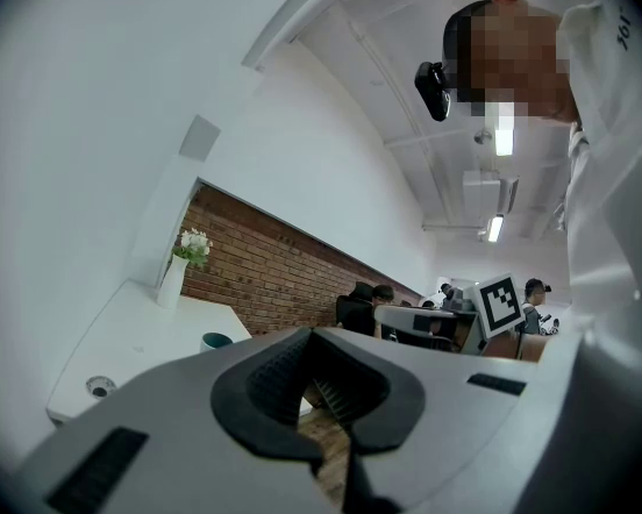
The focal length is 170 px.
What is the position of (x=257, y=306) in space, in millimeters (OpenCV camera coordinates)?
(-496, 395, 1311)

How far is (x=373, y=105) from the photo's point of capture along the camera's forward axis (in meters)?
1.560

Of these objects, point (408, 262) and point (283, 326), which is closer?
point (283, 326)

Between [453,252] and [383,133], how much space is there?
4136 mm

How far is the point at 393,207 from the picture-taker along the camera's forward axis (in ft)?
7.866

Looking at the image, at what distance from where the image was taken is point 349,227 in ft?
5.676

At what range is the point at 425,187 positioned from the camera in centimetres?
274.2

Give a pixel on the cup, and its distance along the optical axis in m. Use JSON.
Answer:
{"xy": [215, 341], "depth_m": 0.367}

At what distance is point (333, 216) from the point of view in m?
1.552

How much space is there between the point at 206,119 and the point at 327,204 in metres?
1.087

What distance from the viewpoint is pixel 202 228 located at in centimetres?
96.7

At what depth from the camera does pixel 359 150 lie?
1.701m

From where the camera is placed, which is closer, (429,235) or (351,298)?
(351,298)

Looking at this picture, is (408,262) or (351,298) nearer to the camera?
(351,298)

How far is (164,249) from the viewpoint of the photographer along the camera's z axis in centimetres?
69.5

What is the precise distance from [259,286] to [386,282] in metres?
2.158

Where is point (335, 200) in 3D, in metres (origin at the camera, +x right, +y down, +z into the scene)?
(0.135, -0.514, 1.546)

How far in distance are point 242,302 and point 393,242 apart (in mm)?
2183
